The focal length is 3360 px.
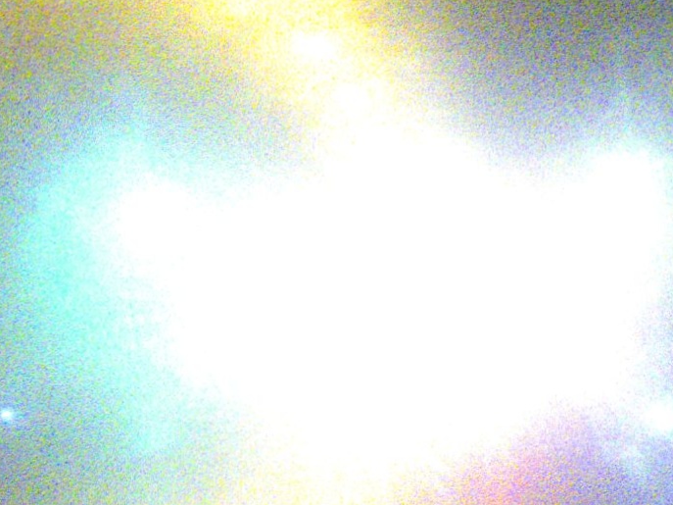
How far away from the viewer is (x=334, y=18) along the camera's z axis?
38885 millimetres

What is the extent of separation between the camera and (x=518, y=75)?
5082 centimetres

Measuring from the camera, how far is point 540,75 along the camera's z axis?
167 ft

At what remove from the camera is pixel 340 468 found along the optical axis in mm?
32523

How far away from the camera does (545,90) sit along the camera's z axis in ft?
167
